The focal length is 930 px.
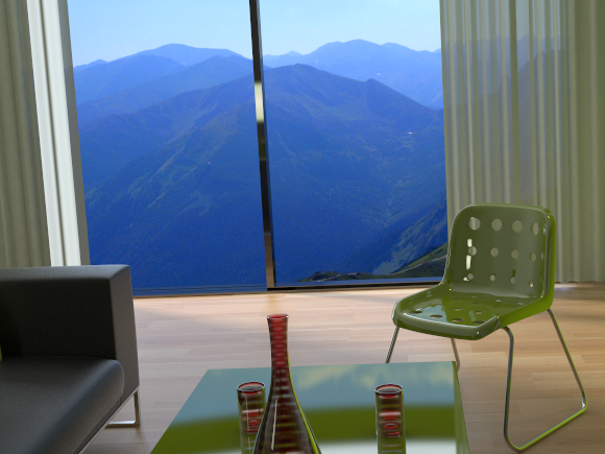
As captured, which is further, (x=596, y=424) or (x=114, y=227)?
(x=114, y=227)

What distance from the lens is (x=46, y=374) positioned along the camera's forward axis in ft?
10.1

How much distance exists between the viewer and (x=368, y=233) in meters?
11.8

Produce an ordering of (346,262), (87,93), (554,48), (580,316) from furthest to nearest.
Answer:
(346,262) > (87,93) > (554,48) > (580,316)

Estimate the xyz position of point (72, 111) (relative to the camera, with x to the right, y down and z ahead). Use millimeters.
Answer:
(-1326, -673, 5465)

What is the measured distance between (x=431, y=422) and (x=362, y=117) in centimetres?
931

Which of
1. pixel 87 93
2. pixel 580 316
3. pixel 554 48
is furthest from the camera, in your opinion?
pixel 87 93

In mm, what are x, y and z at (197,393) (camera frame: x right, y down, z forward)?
(-312, 501, 2837)

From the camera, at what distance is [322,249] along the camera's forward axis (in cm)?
1188

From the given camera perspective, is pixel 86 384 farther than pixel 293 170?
No

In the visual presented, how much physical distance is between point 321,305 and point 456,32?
171 cm

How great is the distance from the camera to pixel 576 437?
3.15 meters

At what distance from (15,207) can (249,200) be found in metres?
6.28

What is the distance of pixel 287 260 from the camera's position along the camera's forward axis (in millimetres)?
11921

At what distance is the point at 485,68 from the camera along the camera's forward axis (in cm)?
515

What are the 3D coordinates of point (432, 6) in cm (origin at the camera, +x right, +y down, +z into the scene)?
(160, -271, 1122)

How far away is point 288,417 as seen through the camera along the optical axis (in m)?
2.09

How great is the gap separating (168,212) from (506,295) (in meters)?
8.59

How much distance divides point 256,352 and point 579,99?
2313 millimetres

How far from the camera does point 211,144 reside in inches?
459

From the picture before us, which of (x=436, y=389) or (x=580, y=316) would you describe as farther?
(x=580, y=316)

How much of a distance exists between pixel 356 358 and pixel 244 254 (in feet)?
25.4

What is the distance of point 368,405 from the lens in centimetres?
263
